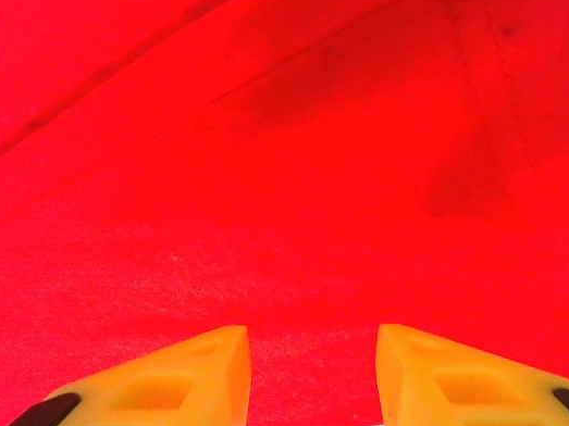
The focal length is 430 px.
Are my fingertips within 1 in of the red cloth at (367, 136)?
[A] No [B] Yes
Answer: A
